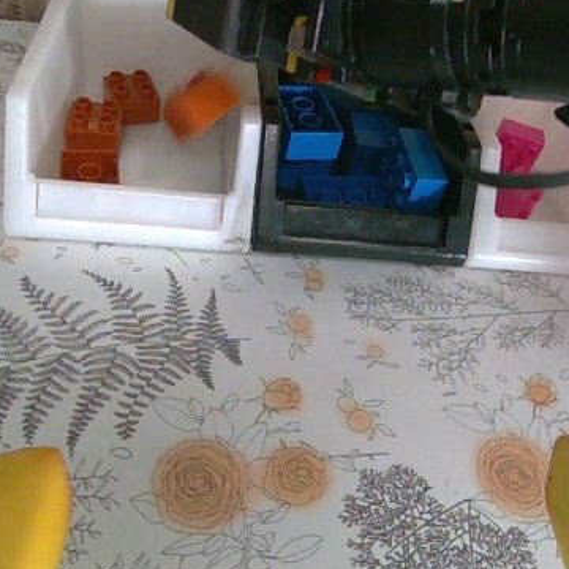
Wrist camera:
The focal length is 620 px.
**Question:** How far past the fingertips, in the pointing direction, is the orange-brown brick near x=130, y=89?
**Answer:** 34.2 centimetres

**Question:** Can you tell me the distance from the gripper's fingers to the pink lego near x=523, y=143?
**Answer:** 39.3 centimetres

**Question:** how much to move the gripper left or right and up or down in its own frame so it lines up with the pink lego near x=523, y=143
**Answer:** right by 15.9 centimetres; down by 5.2 centimetres

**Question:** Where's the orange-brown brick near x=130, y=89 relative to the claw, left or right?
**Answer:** left

